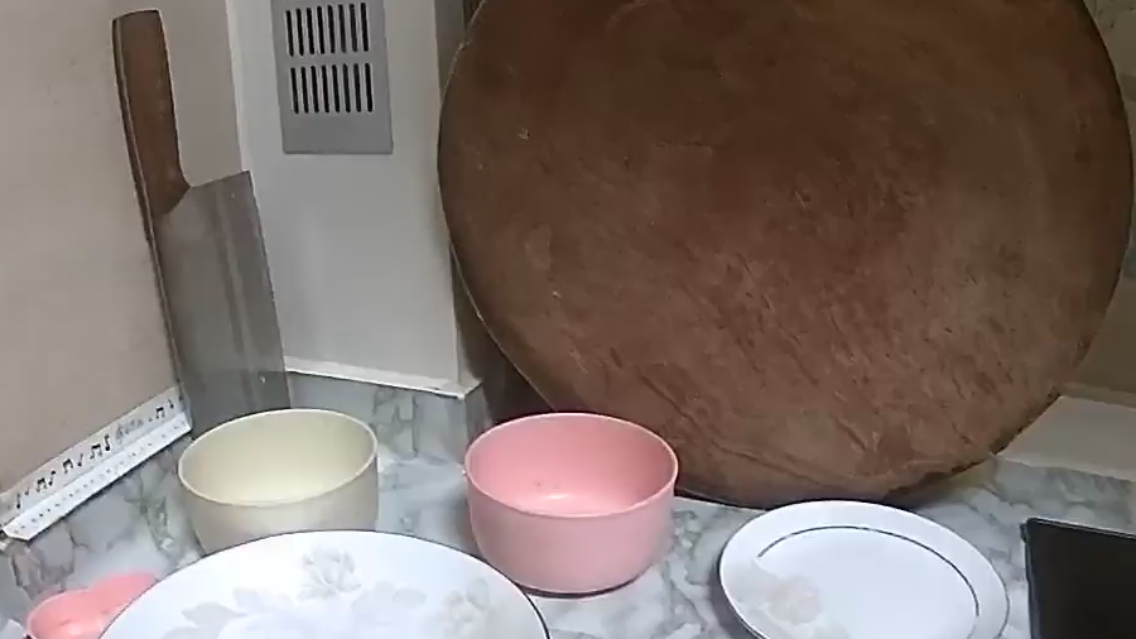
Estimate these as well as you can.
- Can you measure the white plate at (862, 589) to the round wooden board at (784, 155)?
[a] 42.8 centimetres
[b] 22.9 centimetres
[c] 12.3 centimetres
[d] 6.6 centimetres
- b
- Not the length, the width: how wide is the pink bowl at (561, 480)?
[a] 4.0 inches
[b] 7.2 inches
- a
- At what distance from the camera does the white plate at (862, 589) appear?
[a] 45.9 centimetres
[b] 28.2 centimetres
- a
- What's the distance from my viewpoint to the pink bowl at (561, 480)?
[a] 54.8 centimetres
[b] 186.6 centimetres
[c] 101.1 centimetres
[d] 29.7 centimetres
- a
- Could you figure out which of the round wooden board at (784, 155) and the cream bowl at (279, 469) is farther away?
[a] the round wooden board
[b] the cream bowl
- b
